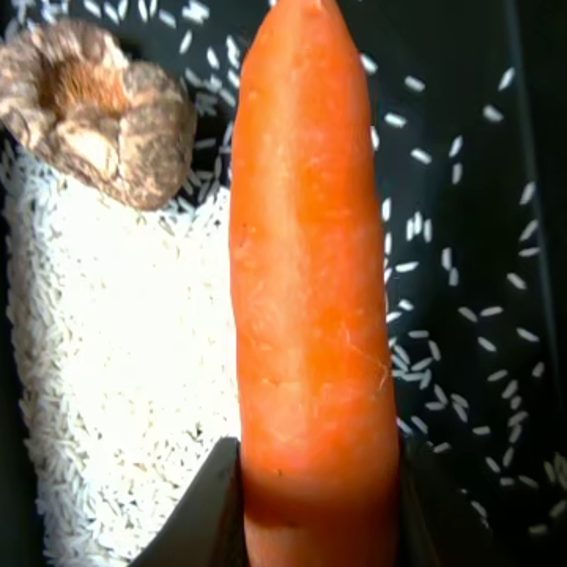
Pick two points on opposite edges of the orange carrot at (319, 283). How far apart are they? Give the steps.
Real size ≈ 2.4 cm
Endpoints: (230, 289), (383, 280)
Size in the image = √((383 − 230)² + (289 − 280)²) = 153 px
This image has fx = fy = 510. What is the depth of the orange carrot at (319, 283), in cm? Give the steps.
Depth = focal length × real size ÷ size in the image = 510 × 2.4 ÷ 153 = 8.0 cm
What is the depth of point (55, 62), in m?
0.136
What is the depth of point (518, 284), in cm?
15.2
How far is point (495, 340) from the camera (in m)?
0.152
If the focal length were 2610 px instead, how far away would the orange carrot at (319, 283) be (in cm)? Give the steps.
Depth = focal length × real size ÷ size in the image = 2610 × 2.4 ÷ 153 = 40.9 cm
